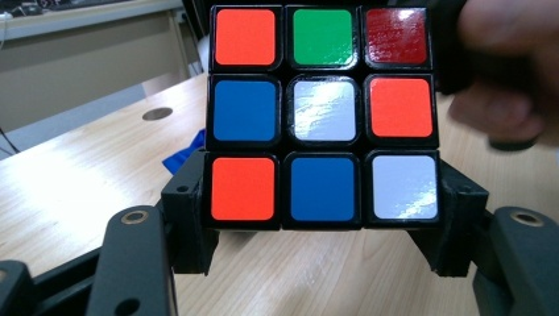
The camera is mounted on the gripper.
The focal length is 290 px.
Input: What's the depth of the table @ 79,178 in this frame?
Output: Looks like 33.5 centimetres.
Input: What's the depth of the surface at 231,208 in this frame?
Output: Looks like 7.7 centimetres.
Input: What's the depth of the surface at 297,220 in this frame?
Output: Looks like 7.6 centimetres.
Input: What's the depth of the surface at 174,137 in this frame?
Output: Looks like 40.0 centimetres.
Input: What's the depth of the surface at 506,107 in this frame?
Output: Looks like 14.3 centimetres.
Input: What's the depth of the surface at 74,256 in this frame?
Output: Looks like 24.1 centimetres.
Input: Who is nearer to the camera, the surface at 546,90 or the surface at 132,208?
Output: The surface at 132,208, it seems.
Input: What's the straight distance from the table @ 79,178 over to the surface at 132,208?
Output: ~32.6 centimetres
